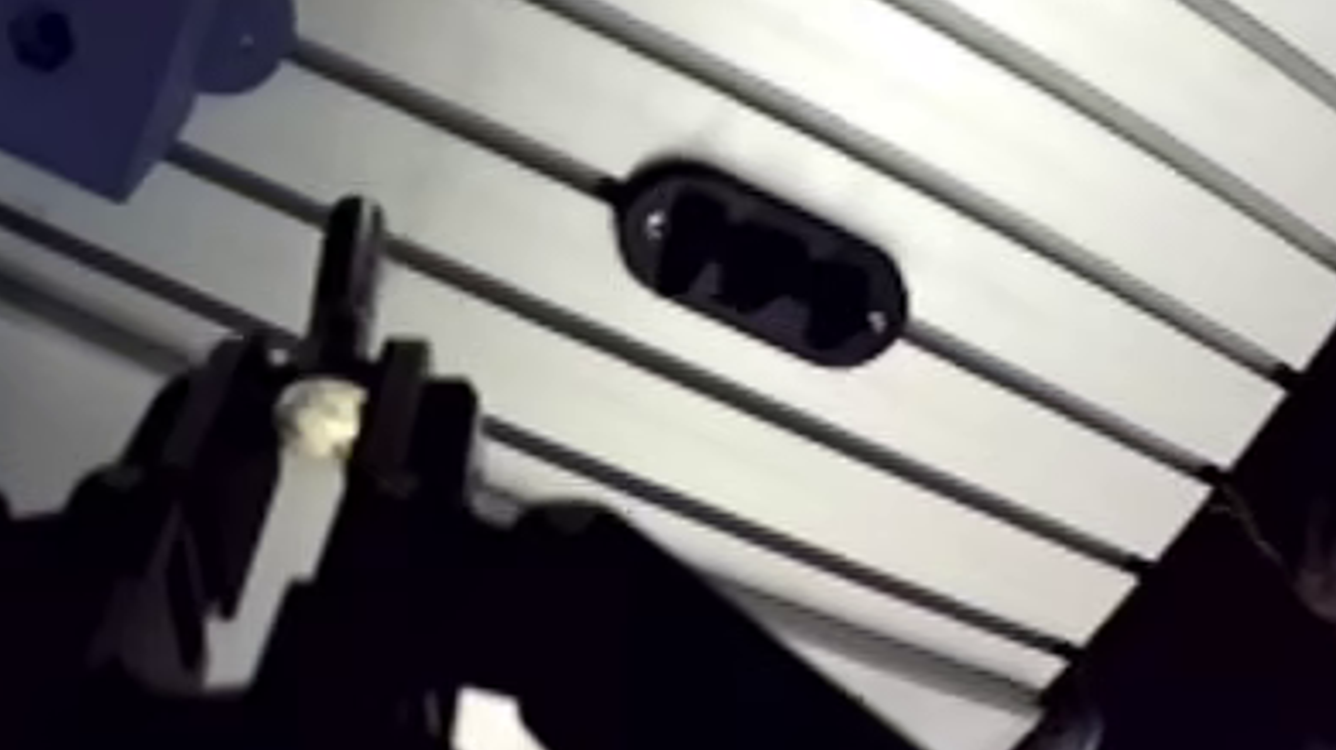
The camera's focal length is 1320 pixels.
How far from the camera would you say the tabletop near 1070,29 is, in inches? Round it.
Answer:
16
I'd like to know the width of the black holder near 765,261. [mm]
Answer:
44
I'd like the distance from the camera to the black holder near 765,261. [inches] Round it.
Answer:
17
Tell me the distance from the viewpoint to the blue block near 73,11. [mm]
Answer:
334
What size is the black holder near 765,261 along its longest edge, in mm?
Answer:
107
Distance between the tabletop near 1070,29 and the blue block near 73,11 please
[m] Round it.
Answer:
0.30
